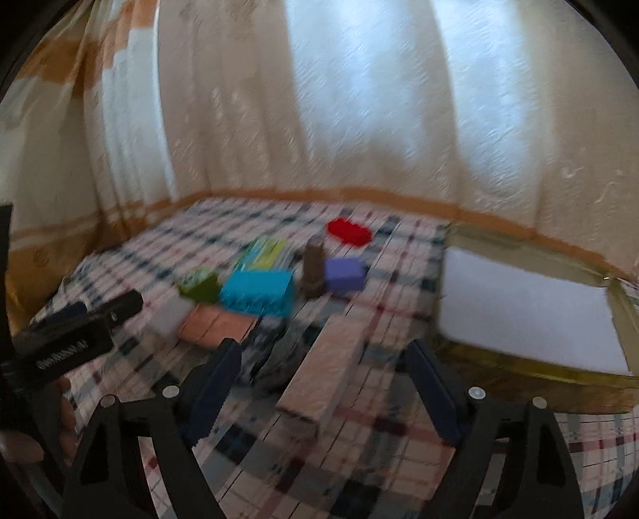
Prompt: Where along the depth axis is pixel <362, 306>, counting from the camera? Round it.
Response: ~23 cm

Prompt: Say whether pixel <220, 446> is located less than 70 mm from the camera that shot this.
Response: no

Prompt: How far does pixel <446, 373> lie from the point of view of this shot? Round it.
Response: ~7 cm

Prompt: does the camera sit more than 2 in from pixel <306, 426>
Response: yes

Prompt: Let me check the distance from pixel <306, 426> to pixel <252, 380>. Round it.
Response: ~5 cm

